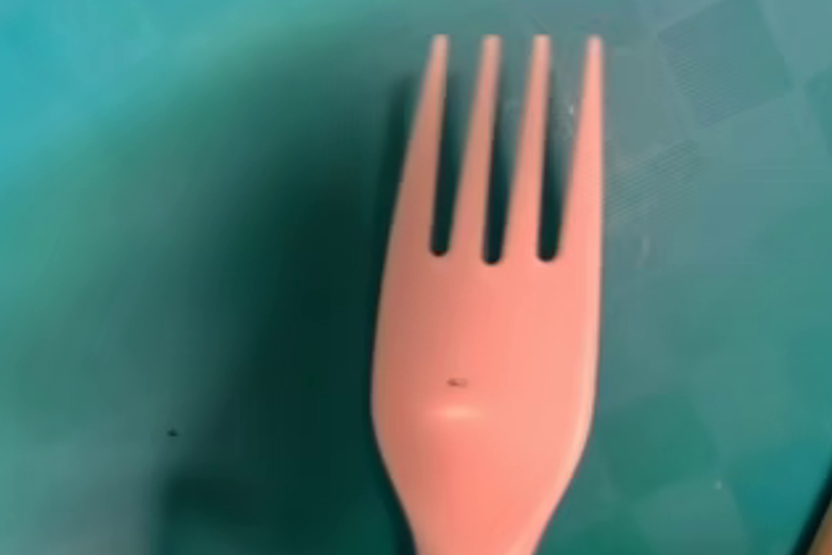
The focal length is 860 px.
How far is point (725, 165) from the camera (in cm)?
10.0
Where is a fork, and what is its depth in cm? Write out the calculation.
Position in the image: (487, 347)
Edge pixels: (375, 432), (584, 441)
Span in pixels = √((584 - 375)² + (441 - 432)²) = 209 px
Real span ≈ 2.4 cm
Distance = focal length · real span / span in pixels = 860 · 2.4 / 209 = 9.9 cm
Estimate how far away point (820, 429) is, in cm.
10.3
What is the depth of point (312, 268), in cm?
10.5
